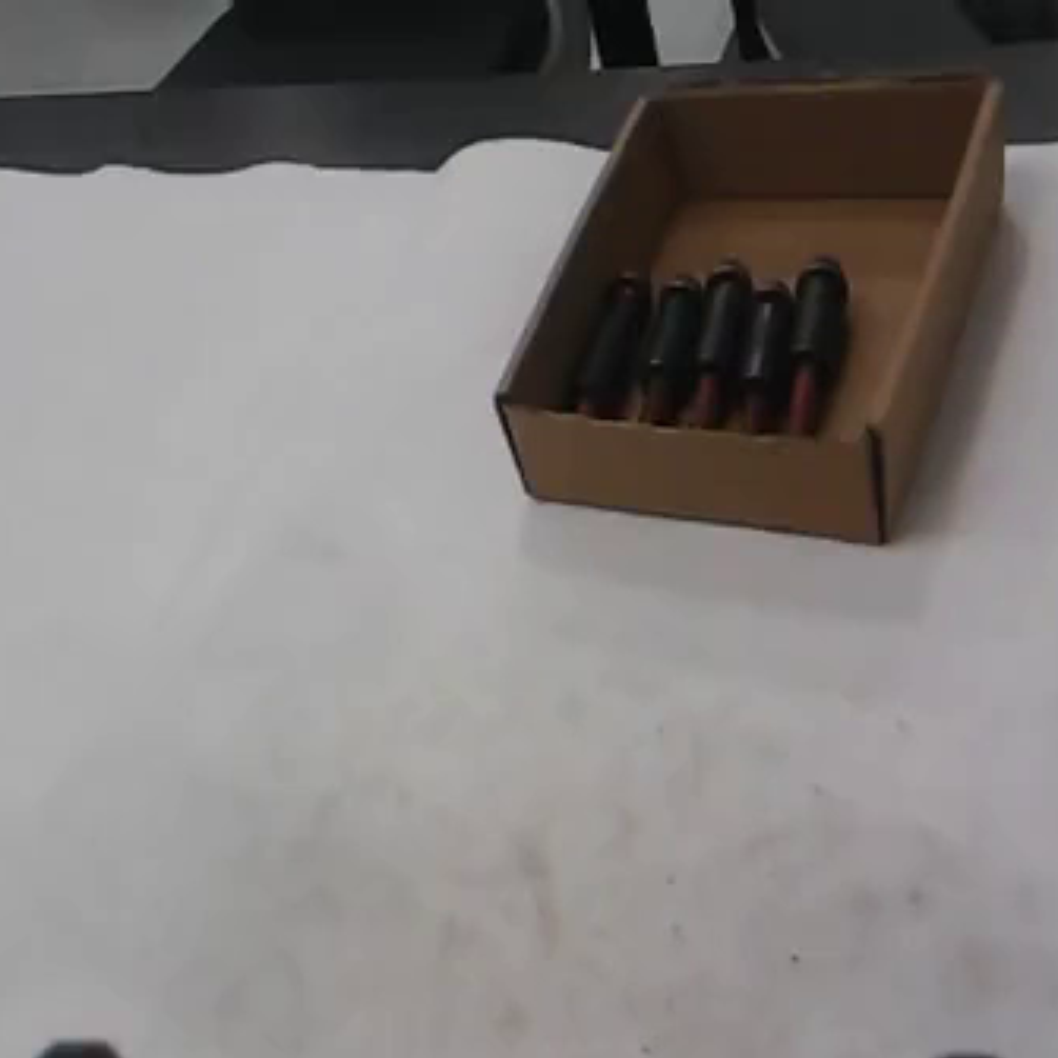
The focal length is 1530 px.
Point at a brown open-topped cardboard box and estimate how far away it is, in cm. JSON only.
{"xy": [680, 462], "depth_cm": 46.6}
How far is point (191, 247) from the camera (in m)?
0.68
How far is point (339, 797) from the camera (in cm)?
44.9
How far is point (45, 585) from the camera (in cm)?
55.5
